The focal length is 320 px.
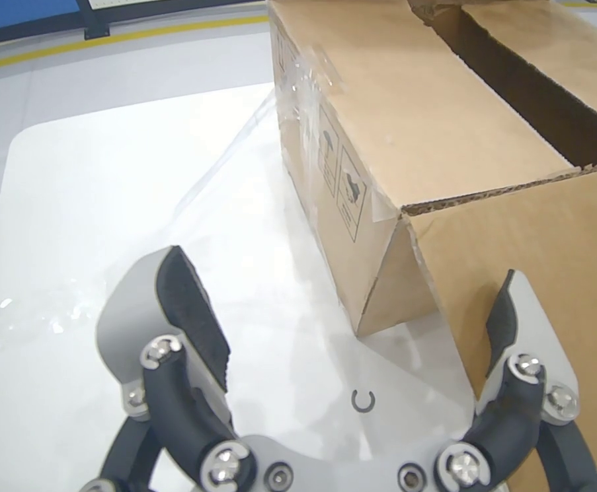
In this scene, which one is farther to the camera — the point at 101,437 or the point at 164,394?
the point at 101,437

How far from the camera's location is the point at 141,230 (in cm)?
33.2

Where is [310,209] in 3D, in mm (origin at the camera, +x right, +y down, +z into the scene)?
(12, -35, 299)

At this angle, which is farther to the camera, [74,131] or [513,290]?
[74,131]

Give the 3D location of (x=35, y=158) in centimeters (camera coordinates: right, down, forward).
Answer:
(-30.0, -10.0, 39.2)

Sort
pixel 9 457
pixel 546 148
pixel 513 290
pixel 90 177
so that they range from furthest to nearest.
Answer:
pixel 90 177 → pixel 9 457 → pixel 546 148 → pixel 513 290

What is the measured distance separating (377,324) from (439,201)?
5.49 inches

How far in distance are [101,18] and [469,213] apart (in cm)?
250.5

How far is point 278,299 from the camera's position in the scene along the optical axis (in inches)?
11.20

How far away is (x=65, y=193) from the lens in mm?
361

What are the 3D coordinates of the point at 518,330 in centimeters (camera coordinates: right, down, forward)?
(6.6, 2.6, 8.6)

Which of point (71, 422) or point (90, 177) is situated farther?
point (90, 177)

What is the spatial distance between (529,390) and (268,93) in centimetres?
47.5

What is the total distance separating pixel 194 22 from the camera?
2.024 m

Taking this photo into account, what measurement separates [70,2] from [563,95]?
2.463 meters

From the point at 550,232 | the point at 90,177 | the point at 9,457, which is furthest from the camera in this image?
the point at 90,177

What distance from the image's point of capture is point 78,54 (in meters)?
1.810

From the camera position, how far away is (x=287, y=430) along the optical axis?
0.225 m

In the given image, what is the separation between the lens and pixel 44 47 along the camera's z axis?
1854 mm

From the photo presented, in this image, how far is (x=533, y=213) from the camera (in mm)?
128

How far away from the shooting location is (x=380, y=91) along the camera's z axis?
0.598ft

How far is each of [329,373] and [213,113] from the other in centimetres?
36.0

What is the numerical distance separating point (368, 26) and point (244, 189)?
0.197 m
